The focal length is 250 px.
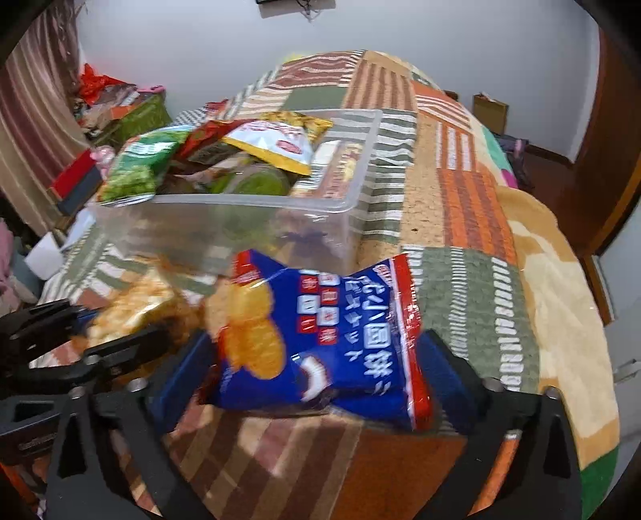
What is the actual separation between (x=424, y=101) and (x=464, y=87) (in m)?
1.255

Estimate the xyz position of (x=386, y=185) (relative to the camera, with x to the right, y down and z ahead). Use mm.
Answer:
(68, -75, 218)

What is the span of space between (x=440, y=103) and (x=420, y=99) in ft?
0.122

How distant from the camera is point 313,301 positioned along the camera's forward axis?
4.24 inches

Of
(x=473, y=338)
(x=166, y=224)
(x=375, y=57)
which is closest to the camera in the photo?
(x=473, y=338)

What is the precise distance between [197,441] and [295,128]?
0.713 ft

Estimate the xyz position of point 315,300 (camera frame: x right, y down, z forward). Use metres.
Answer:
(0.001, 0.015, 0.108)

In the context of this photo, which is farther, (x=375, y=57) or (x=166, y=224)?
(x=375, y=57)

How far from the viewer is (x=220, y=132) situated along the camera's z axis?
0.476 feet

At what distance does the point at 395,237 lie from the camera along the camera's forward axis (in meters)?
0.171

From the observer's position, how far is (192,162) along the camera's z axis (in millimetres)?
164

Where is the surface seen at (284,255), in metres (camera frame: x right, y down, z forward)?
(-0.016, -0.005, 0.134)

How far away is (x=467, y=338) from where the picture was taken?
0.379 ft

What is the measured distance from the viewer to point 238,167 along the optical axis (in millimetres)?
168

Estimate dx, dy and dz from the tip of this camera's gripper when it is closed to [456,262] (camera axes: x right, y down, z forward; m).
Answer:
(0.096, -0.039, 0.019)

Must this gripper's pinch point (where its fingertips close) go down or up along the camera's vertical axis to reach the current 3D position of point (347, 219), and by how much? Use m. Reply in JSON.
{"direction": "up", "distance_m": 0.055}

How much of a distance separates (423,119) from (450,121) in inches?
2.17

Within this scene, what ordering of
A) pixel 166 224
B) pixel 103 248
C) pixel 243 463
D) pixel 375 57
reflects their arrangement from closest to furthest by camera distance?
pixel 243 463 → pixel 166 224 → pixel 103 248 → pixel 375 57

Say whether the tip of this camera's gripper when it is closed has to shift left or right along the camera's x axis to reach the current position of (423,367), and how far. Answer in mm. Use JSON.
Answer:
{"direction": "right", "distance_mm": 45}

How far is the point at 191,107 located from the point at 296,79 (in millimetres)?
1421

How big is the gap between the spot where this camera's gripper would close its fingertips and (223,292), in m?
0.074

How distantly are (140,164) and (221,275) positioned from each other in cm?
10.4

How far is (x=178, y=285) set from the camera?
17.3cm

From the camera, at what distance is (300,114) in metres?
0.180

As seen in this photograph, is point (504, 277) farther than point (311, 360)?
Yes

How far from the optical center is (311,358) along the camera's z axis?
97 millimetres

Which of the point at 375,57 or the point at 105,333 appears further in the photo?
the point at 375,57
